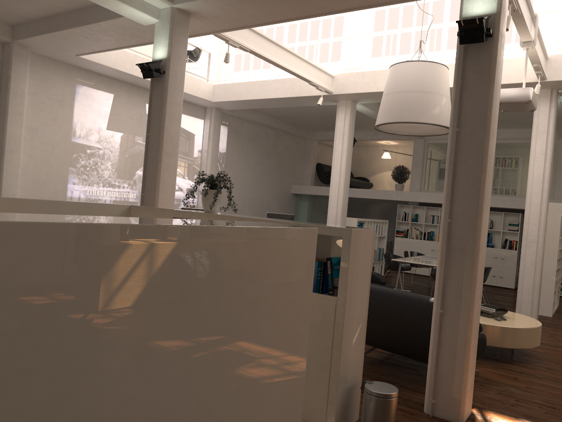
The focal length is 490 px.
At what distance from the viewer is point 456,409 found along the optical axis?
499 cm

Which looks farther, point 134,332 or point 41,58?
point 41,58

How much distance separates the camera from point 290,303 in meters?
3.63

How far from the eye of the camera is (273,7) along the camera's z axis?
725 centimetres

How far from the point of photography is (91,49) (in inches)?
402

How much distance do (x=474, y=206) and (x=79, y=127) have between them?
10.1 meters

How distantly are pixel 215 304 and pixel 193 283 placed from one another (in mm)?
247

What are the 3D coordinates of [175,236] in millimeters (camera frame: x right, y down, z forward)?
(-564, 133, 2598)

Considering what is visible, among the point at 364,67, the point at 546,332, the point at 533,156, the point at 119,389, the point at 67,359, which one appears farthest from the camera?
the point at 364,67

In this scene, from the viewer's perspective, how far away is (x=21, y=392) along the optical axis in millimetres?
1962

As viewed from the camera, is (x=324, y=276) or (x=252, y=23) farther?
(x=252, y=23)

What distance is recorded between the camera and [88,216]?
2694 millimetres

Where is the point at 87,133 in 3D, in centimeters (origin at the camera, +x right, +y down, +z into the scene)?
(-485, -193, 1220)

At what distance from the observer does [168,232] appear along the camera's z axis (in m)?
2.56

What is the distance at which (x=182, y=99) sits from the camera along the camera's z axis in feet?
25.8

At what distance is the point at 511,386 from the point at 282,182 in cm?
1409

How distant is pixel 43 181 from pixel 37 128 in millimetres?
1210

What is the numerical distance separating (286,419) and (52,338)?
220 centimetres

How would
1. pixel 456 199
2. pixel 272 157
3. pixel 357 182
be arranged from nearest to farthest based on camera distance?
pixel 456 199, pixel 272 157, pixel 357 182

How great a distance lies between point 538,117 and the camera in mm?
10314

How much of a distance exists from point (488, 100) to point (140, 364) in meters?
4.20

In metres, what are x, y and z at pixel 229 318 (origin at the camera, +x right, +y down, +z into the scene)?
(-0.32, 0.67, 3.04)

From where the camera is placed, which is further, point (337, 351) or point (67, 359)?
point (337, 351)
